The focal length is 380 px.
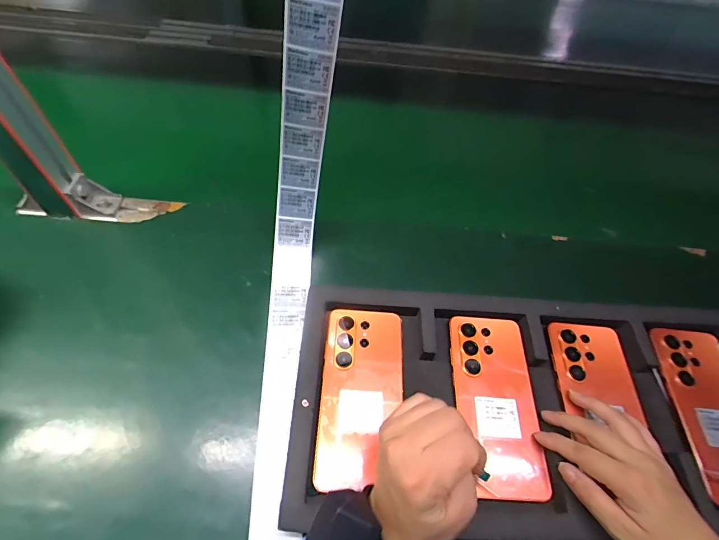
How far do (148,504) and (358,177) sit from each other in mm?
1064

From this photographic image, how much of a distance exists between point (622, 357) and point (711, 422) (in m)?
0.09

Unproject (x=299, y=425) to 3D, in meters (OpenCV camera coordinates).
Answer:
(-0.053, 0.136, 0.330)

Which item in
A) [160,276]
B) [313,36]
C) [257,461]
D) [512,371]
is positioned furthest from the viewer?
[160,276]

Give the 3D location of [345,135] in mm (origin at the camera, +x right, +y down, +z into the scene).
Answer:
(-44, -412, 1155)

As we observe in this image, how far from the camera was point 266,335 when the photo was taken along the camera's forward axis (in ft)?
1.33

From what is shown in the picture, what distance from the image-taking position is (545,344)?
0.40 meters

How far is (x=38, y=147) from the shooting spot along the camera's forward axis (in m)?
0.41

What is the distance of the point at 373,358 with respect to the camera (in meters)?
0.38

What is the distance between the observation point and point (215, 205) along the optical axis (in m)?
0.50

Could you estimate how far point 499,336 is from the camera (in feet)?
1.32

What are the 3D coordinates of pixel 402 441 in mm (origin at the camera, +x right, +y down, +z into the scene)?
(27, 107, 234)

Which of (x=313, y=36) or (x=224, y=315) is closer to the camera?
(x=313, y=36)

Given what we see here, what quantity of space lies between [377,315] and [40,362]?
1.119 ft

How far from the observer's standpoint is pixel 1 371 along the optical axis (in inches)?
14.56

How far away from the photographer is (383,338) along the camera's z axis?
392 millimetres

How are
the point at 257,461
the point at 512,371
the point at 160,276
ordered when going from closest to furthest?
1. the point at 257,461
2. the point at 512,371
3. the point at 160,276

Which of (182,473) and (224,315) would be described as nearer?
(182,473)

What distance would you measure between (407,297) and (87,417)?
1.069 ft

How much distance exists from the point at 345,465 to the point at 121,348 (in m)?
0.26

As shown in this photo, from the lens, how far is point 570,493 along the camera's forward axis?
12.33 inches

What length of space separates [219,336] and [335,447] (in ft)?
0.56
